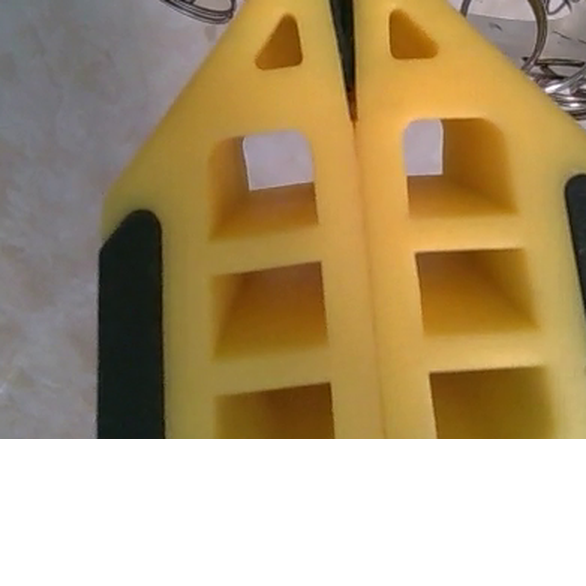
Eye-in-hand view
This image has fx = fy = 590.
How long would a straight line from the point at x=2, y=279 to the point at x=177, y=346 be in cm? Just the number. 50.1
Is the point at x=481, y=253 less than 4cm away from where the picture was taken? no
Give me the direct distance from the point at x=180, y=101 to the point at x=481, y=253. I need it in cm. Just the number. 3.6
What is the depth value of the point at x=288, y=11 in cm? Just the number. 6.1
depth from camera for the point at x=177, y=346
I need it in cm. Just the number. 5.5
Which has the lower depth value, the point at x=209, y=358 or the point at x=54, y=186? point at x=209, y=358
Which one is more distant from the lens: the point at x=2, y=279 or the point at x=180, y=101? point at x=2, y=279
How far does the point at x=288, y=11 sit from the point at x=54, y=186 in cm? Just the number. 41.2
